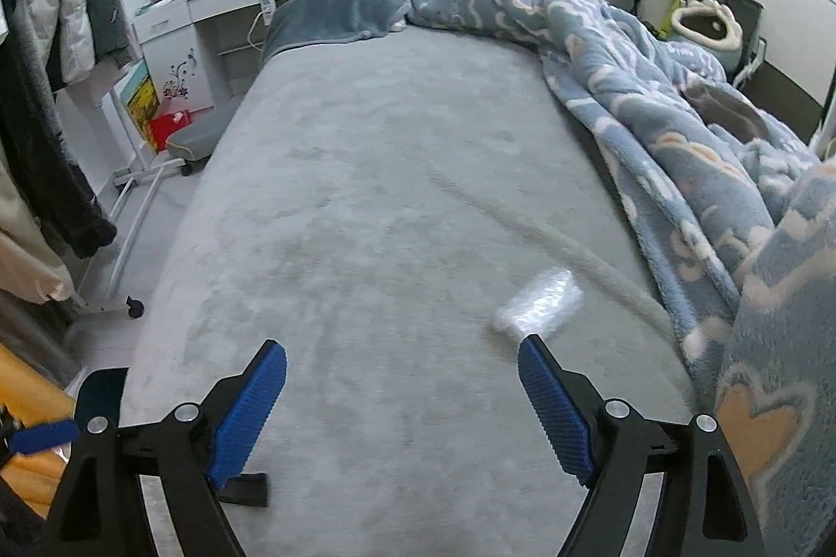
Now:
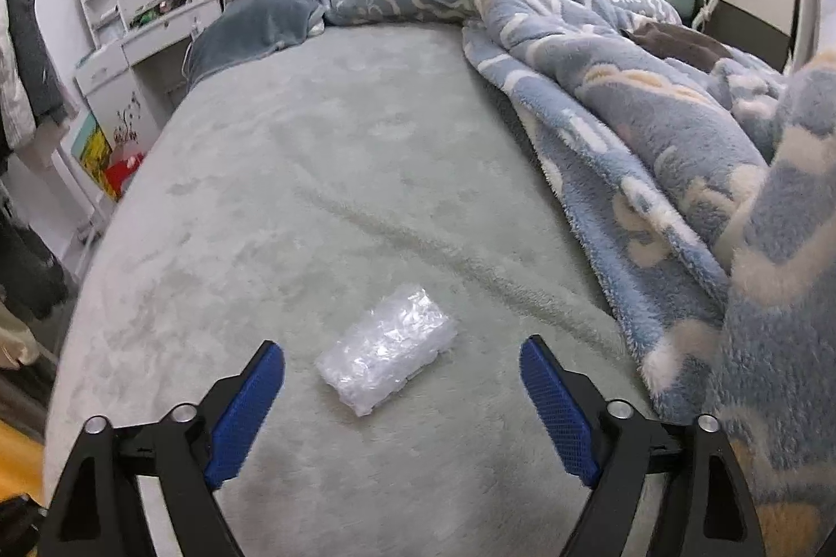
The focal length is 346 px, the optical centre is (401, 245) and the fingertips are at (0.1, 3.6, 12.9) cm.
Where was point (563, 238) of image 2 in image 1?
[634, 253]
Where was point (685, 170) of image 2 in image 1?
[721, 222]
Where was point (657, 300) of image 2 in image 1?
[694, 303]
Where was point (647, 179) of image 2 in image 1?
[696, 223]
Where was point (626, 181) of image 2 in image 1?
[684, 223]
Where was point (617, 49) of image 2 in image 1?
[687, 122]
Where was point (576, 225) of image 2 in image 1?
[644, 246]
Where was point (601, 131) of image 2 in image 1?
[668, 183]
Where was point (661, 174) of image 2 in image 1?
[705, 222]
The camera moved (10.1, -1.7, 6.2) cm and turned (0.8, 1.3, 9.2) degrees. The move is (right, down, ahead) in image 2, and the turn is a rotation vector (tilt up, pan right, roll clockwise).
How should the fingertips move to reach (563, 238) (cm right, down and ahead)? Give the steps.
Match in image 1: (634, 253)
Lens distortion: too large to triangulate
Depth: about 20.6 cm
Right of the camera: about 10.5 cm
Down from the camera: about -0.5 cm
From the fingertips = (right, down, depth) - fingertips = (10.5, -0.5, 20.6) - (0.1, 3.6, 12.9) = (10.4, -4.1, 7.7) cm
Between the fingers? no
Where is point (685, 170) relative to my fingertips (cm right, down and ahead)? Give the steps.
Match in image 1: (721, 222)
Lens distortion: too large to triangulate
Depth: about 13.7 cm
Right of the camera: about 15.4 cm
Down from the camera: about -4.1 cm
From the fingertips = (right, down, depth) - fingertips = (15.4, -4.1, 13.7) - (0.1, 3.6, 12.9) = (15.3, -7.7, 0.8) cm
Between the fingers? no
